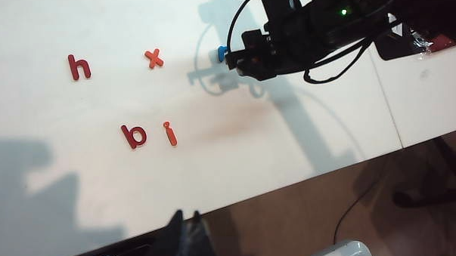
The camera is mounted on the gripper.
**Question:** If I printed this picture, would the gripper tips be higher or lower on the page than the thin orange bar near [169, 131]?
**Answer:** Lower.

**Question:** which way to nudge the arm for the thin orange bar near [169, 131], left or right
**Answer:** Left.

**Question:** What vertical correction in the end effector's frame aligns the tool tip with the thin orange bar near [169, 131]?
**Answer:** Down: 18.8 centimeters.

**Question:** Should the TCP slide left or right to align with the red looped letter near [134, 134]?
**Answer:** Left.

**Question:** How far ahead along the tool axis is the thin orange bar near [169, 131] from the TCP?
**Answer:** Approx. 29.5 centimeters.

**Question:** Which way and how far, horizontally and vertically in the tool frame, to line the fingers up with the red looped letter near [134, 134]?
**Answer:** Left: 10.1 centimeters; down: 18.0 centimeters.

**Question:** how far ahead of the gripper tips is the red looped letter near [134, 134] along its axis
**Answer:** Approx. 27.8 centimeters.

